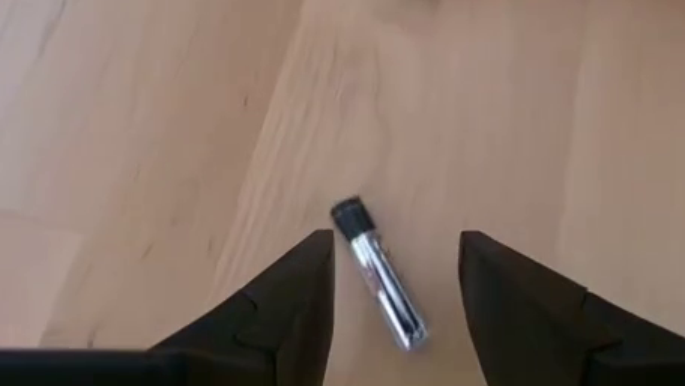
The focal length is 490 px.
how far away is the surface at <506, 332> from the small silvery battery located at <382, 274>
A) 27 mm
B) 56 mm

B

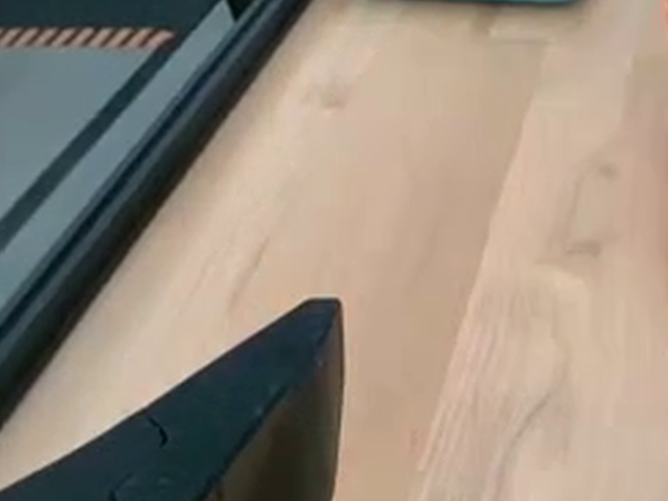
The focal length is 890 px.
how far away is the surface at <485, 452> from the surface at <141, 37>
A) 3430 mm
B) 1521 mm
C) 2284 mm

C

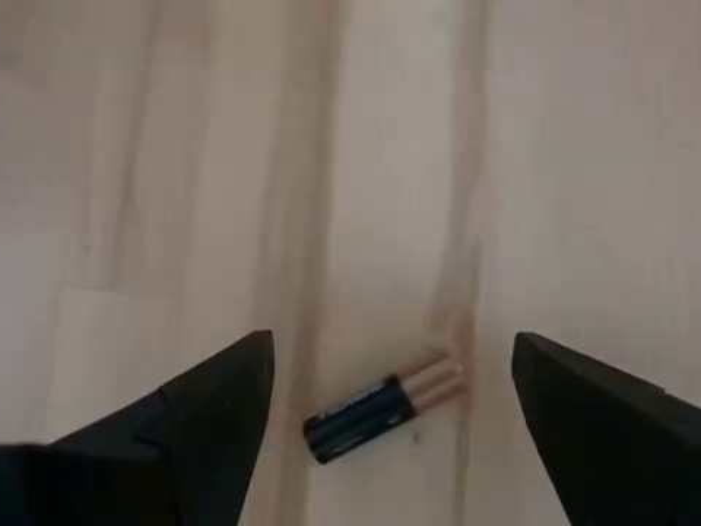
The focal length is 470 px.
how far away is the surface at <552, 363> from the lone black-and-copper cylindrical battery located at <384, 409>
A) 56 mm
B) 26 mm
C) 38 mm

A

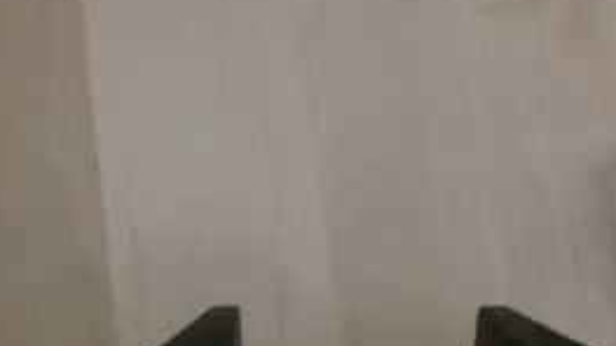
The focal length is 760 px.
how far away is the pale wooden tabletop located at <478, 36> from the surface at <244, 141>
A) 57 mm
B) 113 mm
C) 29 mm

A

